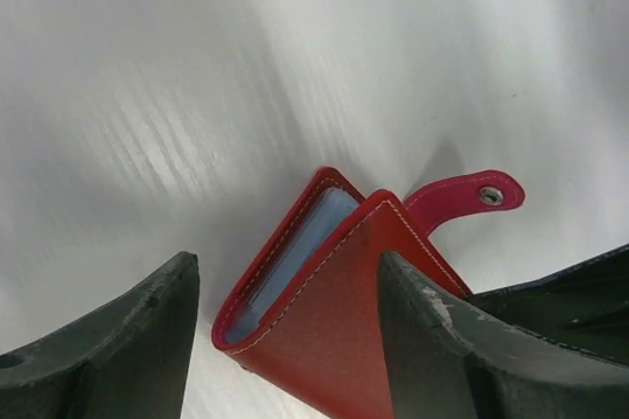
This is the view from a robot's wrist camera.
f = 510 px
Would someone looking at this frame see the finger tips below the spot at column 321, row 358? no
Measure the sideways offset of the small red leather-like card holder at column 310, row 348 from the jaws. right: 0.3 inches
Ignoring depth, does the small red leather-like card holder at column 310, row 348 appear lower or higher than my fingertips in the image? lower
